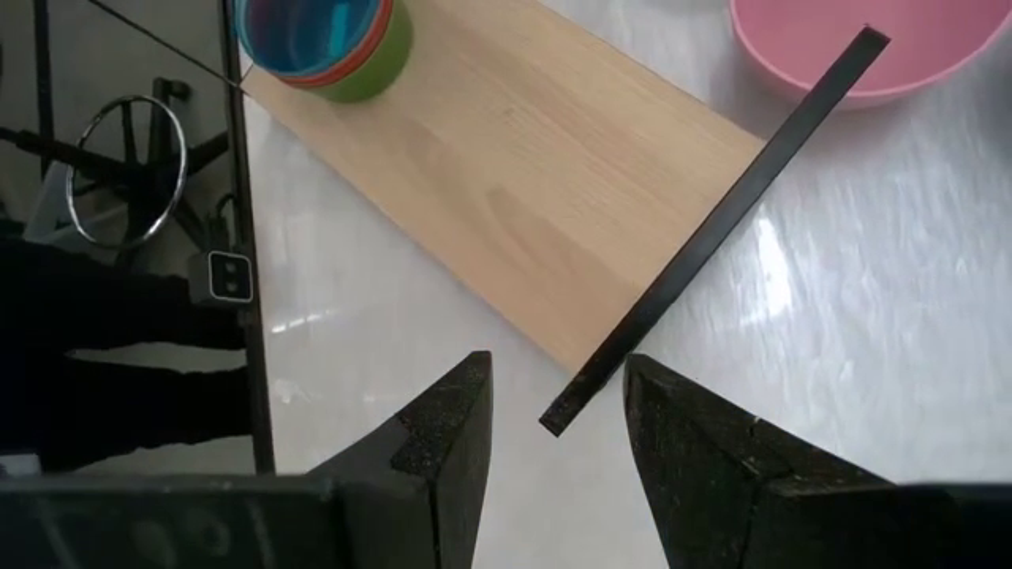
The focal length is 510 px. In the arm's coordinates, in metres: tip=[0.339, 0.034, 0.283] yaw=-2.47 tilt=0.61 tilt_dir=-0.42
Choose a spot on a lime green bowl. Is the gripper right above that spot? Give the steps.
Lime green bowl: pixel (364, 84)
Where the gripper would land: (613, 374)
Offset right in the picture ≈ -0.192 m
Offset up in the picture ≈ 0.219 m
Picture right, in the arm's axes = (cos(yaw), sin(yaw)) = (cos(-2.47), sin(-2.47)) = (-0.783, -0.622)
Picture up, in the arm's axes = (-sin(yaw), cos(yaw)) = (0.622, -0.783)
Move = offset right · picture right + offset up · picture up = -0.192 · (-0.783, -0.622) + 0.219 · (0.622, -0.783) = (0.287, -0.052) m
Target = tip + move = (0.339, 0.034) + (0.287, -0.052) = (0.626, -0.018) m
Distance to move = √(0.287² + (-0.052)²) = 0.292 m
Lined up (within 0.02 m)? 0.292 ≥ 0.02, so no
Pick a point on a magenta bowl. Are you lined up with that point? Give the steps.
Magenta bowl: pixel (796, 33)
Where the gripper would land: (613, 374)
Offset right in the picture ≈ 0.119 m
Offset up in the picture ≈ 0.238 m
Picture right, in the arm's axes = (cos(yaw), sin(yaw)) = (cos(-2.47), sin(-2.47)) = (-0.783, -0.622)
Picture up, in the arm's axes = (-sin(yaw), cos(yaw)) = (0.622, -0.783)
Move = offset right · picture right + offset up · picture up = 0.119 · (-0.783, -0.622) + 0.238 · (0.622, -0.783) = (0.055, -0.260) m
Target = tip + move = (0.339, 0.034) + (0.055, -0.260) = (0.394, -0.226) m
Distance to move = √(0.055² + (-0.260)²) = 0.266 m
Lined up (within 0.02 m)? 0.266 ≥ 0.02, so no
